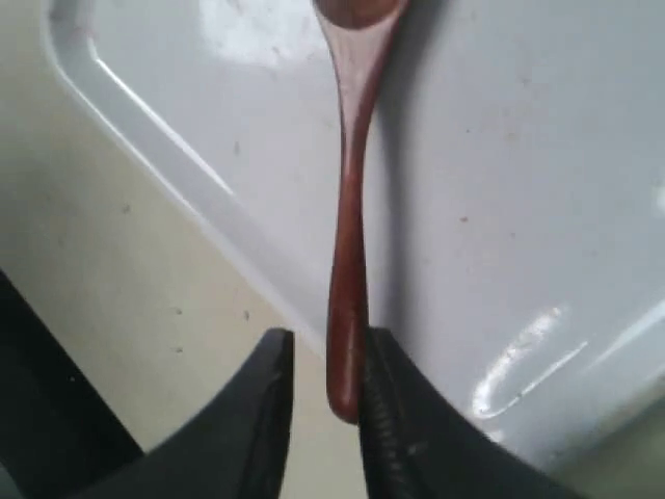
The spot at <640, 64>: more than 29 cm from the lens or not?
Nope.
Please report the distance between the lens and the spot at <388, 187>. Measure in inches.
7 in.
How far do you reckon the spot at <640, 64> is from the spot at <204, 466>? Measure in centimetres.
14 cm.
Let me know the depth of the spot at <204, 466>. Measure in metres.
0.07 m.
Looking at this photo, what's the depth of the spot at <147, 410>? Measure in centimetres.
26 cm.
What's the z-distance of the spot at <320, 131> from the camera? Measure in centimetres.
19 cm.
